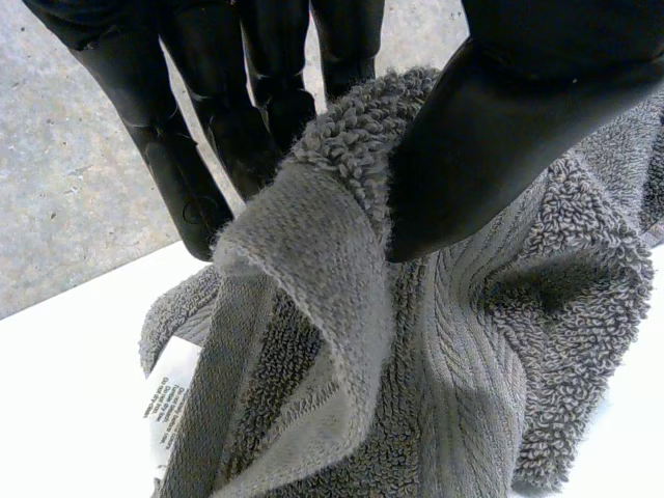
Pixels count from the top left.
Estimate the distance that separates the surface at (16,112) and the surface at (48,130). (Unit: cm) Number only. 3.6
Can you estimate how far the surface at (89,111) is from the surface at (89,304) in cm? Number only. 26.1
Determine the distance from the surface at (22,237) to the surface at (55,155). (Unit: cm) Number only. 11.5
